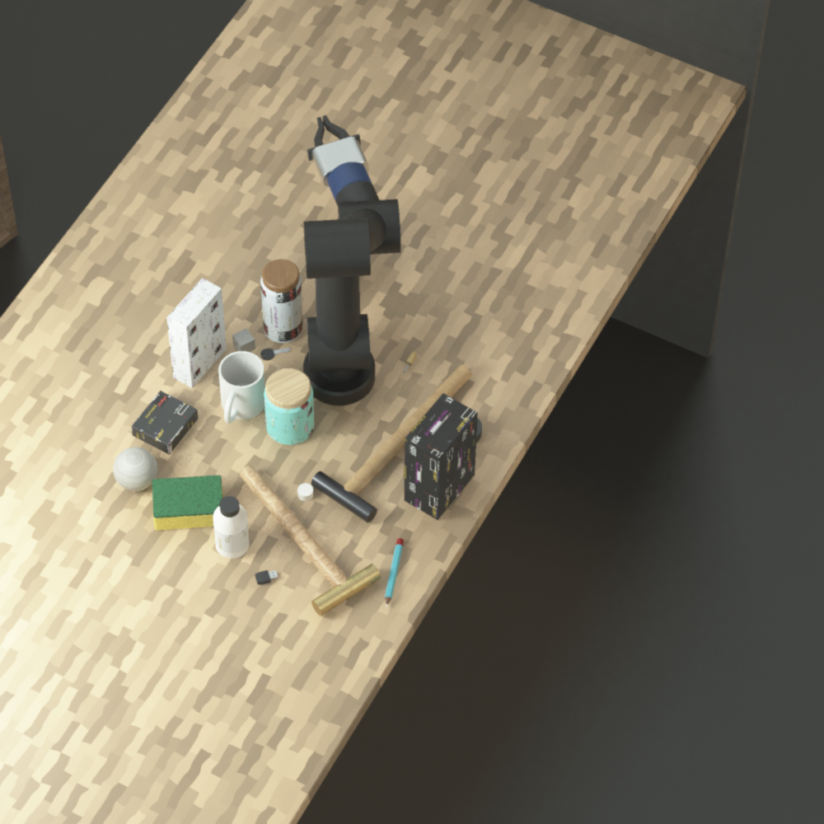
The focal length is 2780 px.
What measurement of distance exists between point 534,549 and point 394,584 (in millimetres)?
1006

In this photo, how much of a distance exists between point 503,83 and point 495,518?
87.4 cm

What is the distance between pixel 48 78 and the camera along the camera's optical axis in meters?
5.83

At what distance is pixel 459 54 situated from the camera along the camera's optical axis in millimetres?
4823

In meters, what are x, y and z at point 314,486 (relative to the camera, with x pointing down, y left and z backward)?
(0.115, 0.151, -4.295)

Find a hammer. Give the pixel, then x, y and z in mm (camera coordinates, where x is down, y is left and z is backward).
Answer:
(383, 455), at (67, 44, -4313)

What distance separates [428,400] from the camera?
4.38 metres

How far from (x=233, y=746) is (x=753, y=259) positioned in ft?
6.42

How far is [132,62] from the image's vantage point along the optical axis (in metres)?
5.86

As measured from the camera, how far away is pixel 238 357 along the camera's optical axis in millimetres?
4356

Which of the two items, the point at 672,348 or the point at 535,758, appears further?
the point at 672,348

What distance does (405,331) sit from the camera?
4481mm

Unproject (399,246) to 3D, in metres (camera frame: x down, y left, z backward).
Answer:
(-0.261, 0.020, -4.394)

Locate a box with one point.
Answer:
(197,333)

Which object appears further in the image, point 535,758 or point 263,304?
point 535,758

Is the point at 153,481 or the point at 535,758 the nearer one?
the point at 153,481

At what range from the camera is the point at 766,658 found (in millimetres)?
5043

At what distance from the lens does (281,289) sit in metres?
4.35

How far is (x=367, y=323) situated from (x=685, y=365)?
1.25m
